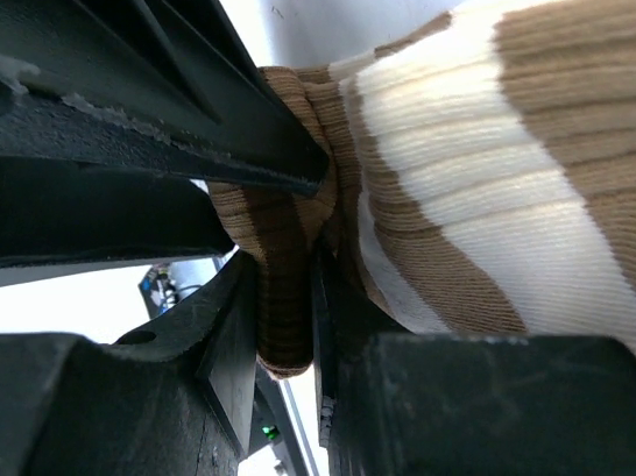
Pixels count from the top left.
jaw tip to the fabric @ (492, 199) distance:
8.0cm.
